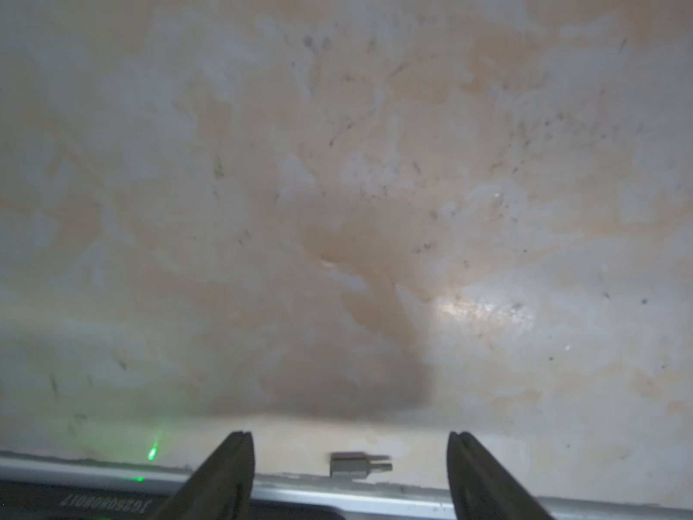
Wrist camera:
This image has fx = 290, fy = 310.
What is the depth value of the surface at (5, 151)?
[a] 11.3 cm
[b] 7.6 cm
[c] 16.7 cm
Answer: b
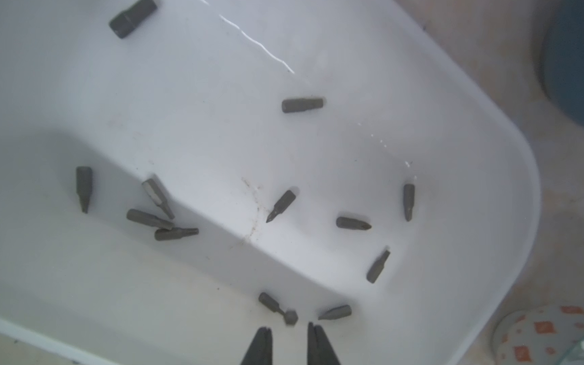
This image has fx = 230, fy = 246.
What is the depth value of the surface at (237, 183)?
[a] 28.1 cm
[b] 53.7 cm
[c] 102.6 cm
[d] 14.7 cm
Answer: d
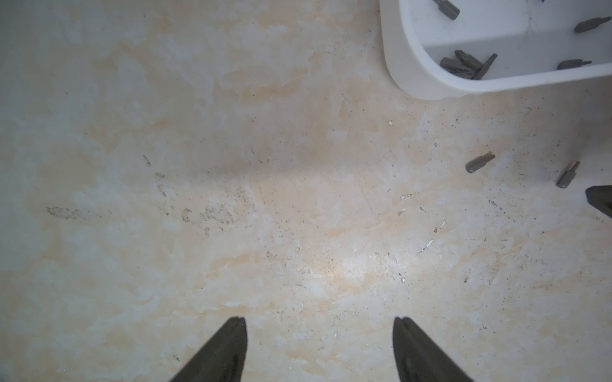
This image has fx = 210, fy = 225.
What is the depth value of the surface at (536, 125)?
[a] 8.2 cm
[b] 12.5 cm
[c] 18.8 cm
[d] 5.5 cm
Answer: c
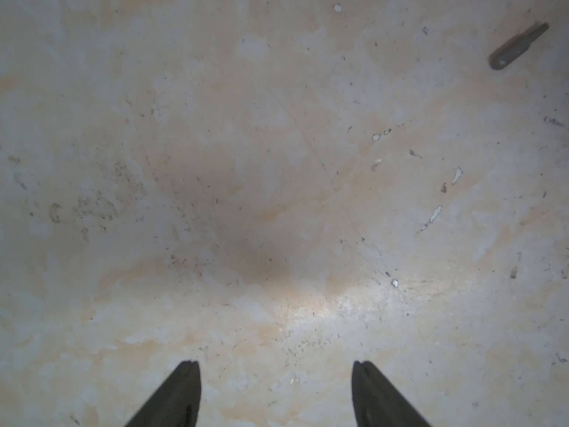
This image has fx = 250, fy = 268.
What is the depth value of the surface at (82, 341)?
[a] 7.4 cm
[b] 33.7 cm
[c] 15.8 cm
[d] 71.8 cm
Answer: c
